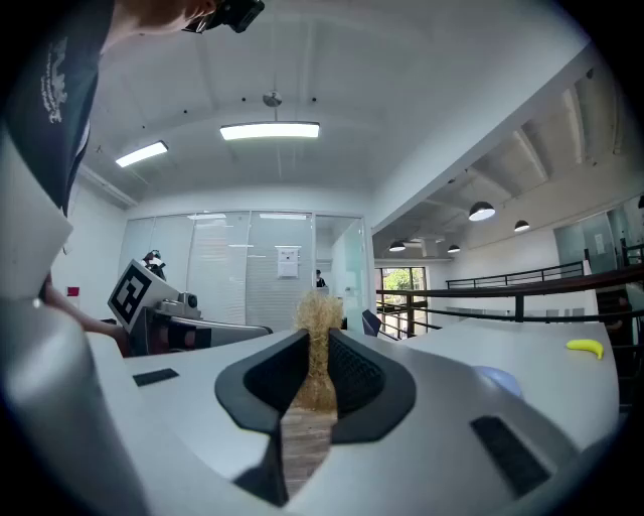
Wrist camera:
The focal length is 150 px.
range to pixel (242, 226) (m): 2.56
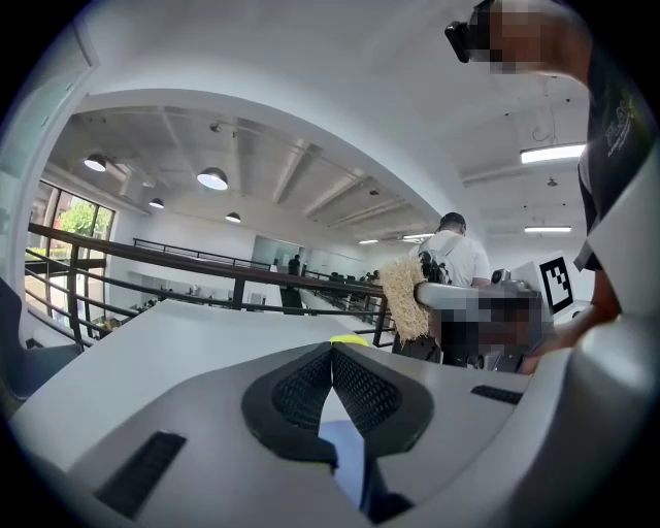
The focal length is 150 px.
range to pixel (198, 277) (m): 4.94
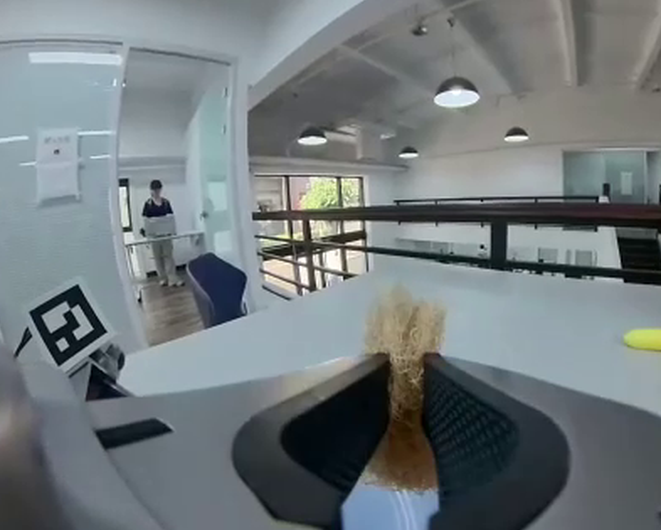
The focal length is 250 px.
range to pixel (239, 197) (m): 2.42
